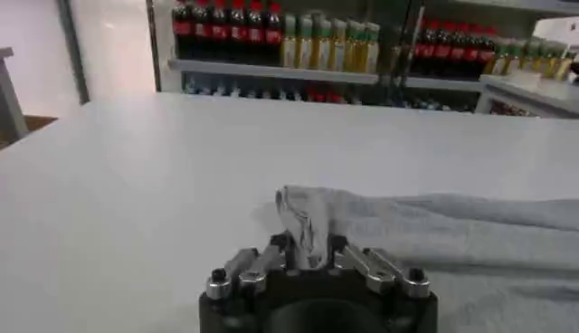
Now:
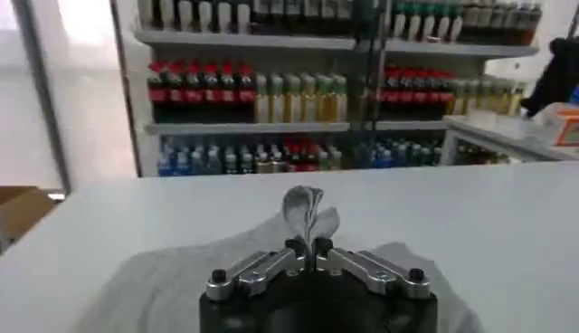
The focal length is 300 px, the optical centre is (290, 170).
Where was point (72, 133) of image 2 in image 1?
[96, 68]
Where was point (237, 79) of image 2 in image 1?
[265, 17]
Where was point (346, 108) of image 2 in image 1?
[377, 59]
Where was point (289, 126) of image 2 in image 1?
[316, 73]
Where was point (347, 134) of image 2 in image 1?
[375, 88]
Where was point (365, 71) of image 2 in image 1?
[401, 21]
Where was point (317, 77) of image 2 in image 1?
[349, 22]
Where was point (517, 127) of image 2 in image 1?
[564, 90]
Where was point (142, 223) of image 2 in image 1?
[166, 127]
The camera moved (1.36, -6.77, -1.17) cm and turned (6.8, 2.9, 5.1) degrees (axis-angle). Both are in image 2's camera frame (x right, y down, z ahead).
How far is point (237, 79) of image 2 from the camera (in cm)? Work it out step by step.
Match in image 1: (265, 17)
Lens distortion: small
With the camera's turn undone = (265, 17) rotated by (-6.8, -2.9, -5.1) degrees = (240, 62)
Parallax in y = 62 - 79 = -17 px
Pixels from centre = 62 - 170 = -108 px
Depth = (focal length * move down - pixels from centre * move ahead) / parallax = (300 * (-6.77) - (-108) * (-1.17)) / (-17) = (-2031 - 126.36) / (-17) = -2157.36 / (-17) = 126.9 cm
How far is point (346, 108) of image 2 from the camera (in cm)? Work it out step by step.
Match in image 1: (377, 59)
Lens distortion: small
With the camera's turn undone = (377, 59) rotated by (-6.8, -2.9, -5.1) degrees = (350, 93)
Parallax in y = 93 - 108 = -15 px
Pixels from centre = 93 - 170 = -77 px
Depth = (focal length * move down - pixels from centre * move ahead) / parallax = (300 * (-6.77) - (-77) * (-1.17)) / (-15) = (-2031 - 90.09) / (-15) = -2121.09 / (-15) = 141.4 cm
